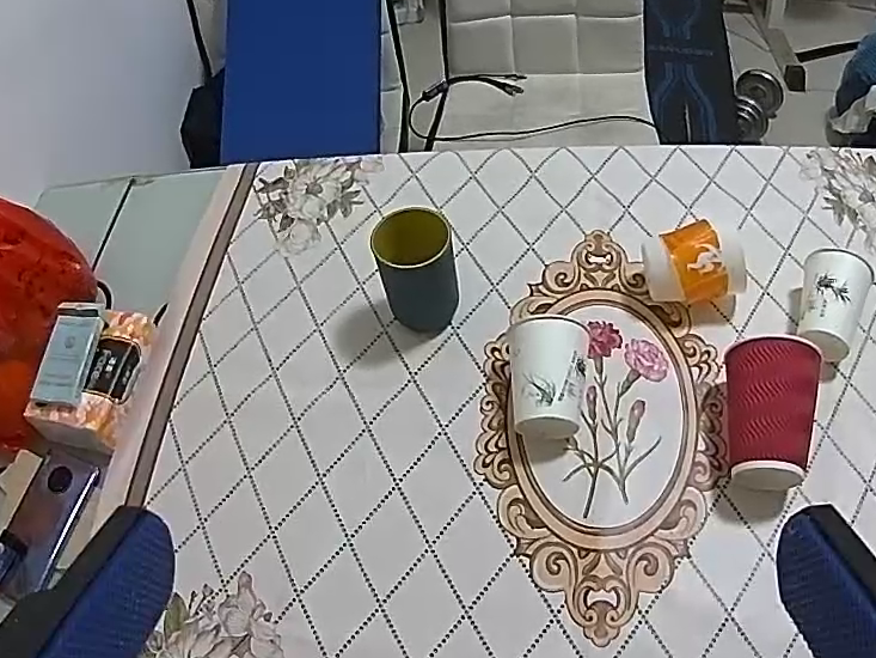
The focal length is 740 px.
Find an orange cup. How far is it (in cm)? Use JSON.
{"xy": [693, 261], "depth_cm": 64.9}
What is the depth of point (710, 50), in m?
1.90
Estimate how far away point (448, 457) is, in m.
0.62
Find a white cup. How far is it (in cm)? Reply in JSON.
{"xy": [547, 377], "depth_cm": 59.5}
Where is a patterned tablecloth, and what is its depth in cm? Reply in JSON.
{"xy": [350, 560], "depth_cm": 57.0}
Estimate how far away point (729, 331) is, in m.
0.68
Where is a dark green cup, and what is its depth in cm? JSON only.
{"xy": [416, 269], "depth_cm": 62.4}
